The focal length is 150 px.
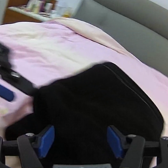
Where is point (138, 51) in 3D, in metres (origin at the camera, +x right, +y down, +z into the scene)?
(0.447, -0.271, 1.183)

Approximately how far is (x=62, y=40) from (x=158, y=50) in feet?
2.591

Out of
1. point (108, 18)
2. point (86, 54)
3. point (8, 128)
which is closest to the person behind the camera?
point (8, 128)

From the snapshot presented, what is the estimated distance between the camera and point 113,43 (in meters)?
0.987

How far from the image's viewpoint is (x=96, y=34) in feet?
3.192

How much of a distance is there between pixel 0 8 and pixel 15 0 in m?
0.233

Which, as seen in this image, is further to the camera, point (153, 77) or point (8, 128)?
point (153, 77)

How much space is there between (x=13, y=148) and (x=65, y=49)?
0.619 metres

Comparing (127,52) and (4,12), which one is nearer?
(127,52)

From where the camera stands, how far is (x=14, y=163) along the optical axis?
0.181m

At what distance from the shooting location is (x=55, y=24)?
94.8cm

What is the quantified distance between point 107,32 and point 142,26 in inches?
12.58

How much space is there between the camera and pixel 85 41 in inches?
35.92

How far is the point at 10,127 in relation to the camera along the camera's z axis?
9.10 inches

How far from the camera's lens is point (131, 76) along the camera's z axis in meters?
0.697

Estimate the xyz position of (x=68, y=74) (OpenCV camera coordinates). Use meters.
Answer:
(-0.048, -0.029, 0.478)

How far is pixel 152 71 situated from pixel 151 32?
0.505m

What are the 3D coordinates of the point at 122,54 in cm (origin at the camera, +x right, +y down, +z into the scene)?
(24.0, -18.7, 93.4)

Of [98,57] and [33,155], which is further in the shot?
[98,57]

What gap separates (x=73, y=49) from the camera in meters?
0.720

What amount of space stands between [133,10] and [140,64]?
665mm

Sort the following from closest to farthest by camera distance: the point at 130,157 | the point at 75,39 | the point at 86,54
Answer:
the point at 130,157 → the point at 86,54 → the point at 75,39

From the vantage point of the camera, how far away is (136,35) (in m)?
1.200
